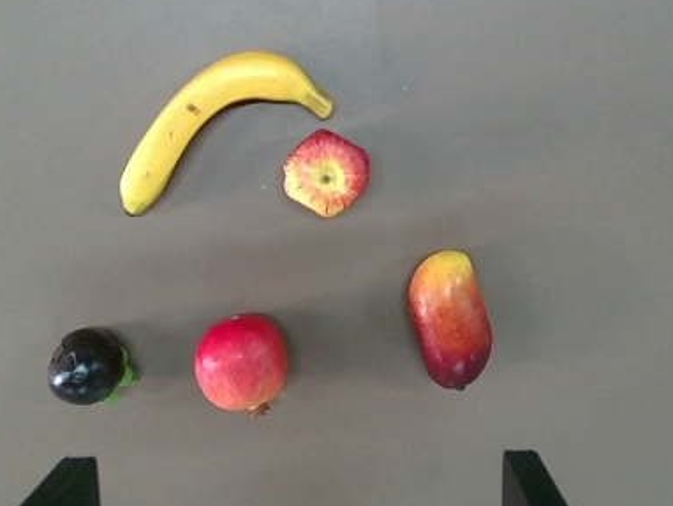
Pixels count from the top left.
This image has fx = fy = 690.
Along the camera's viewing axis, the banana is 53 centimeters out.
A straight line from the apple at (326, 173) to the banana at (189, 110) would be 12 centimeters long.
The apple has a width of 6 centimeters.
